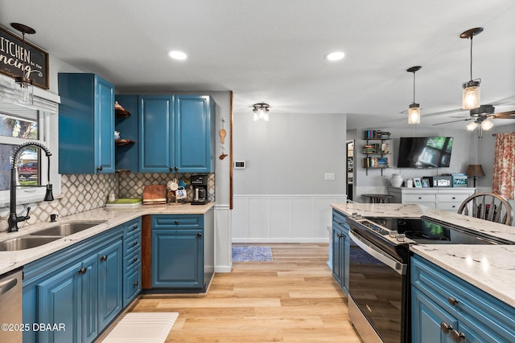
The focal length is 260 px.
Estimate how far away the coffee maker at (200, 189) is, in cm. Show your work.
Opposite edges: (199, 174), (198, 204)
Physical size ~ 38.9 cm
Size in pixels = sqrt((199 - 198)**2 + (204 - 174)**2) = 30 px
Distance = focal length * physical size / size in pixels = 260 * 38.9 / 30 = 337.1 cm
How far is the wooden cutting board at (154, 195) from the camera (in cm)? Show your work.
Opposite edges: (142, 194), (167, 194)
Physical size ~ 31.9 cm
Size in pixels = 167 - 142 = 25 px
Distance = focal length * physical size / size in pixels = 260 * 31.9 / 25 = 331.8 cm
